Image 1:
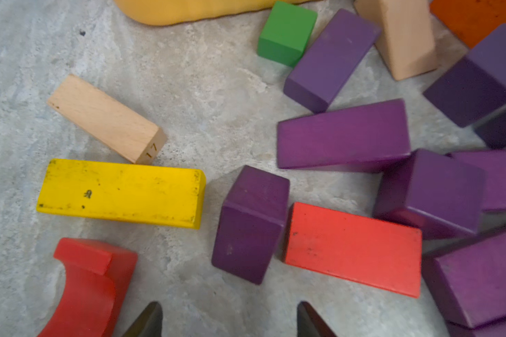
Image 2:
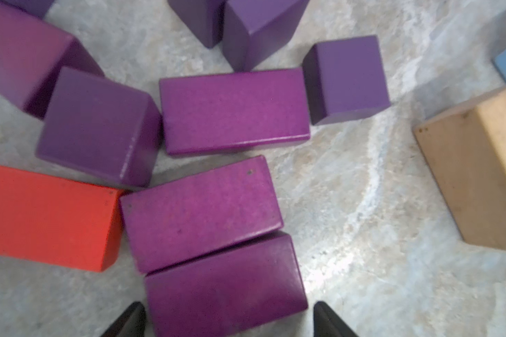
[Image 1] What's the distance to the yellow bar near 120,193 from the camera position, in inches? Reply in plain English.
Looks like 4.9 in.
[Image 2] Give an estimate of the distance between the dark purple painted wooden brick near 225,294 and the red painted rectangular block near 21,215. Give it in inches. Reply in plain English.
Straight line: 3.1 in.
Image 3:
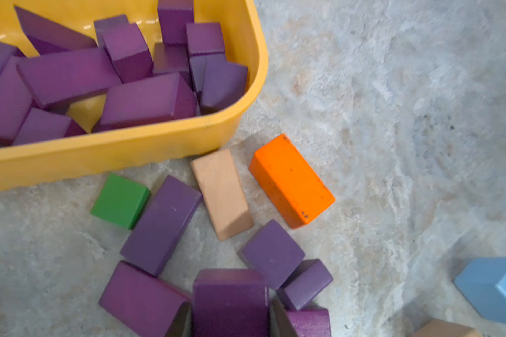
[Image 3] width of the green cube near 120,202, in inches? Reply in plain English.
Probably around 1.2 in.
